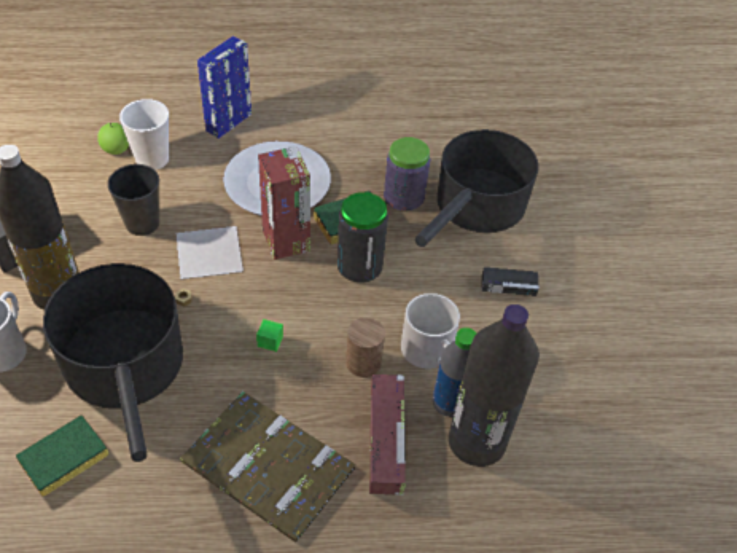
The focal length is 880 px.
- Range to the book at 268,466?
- I'd estimate 1.27 metres.
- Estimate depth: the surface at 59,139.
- The depth is 1.71 metres.
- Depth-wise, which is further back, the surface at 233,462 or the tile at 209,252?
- The tile at 209,252 is further away.
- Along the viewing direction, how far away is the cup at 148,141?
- Around 1.60 metres.
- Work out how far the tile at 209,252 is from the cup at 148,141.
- It's about 0.25 metres.
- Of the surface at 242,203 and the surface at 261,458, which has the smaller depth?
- The surface at 261,458.
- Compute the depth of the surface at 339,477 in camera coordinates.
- I'd say 1.26 metres.
